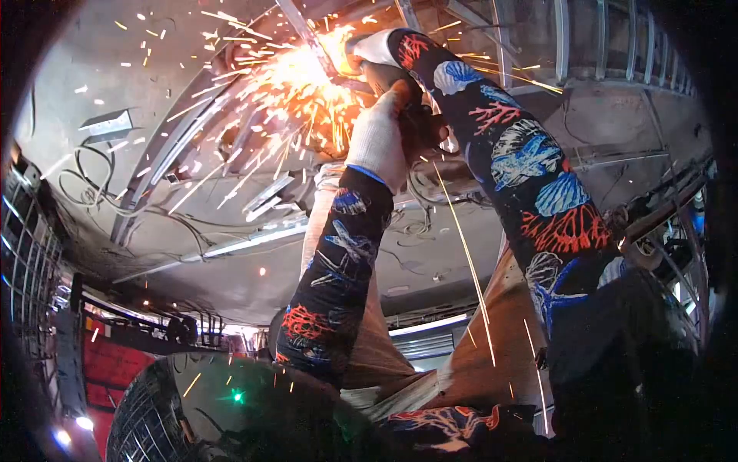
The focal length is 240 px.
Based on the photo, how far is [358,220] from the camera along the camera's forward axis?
0.248m

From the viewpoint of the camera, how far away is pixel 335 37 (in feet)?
1.184

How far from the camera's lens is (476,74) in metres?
0.182

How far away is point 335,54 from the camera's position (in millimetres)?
380
